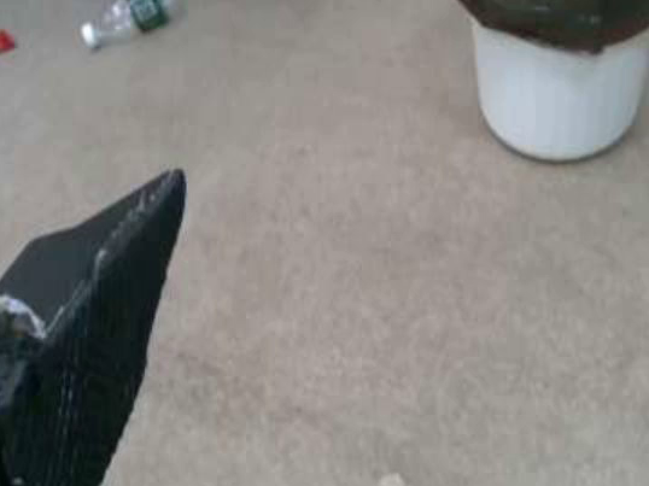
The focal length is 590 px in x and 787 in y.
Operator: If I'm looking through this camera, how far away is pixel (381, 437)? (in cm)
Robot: Looks like 53.4 centimeters.
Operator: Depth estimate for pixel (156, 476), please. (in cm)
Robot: Close to 56.2 centimeters.
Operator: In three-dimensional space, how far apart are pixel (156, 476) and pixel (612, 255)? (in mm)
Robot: It's about 479 millimeters.
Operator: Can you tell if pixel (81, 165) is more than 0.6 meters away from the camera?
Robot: yes
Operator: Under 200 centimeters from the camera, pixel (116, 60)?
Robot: yes
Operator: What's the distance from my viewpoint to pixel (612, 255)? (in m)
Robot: 0.591 meters from the camera.
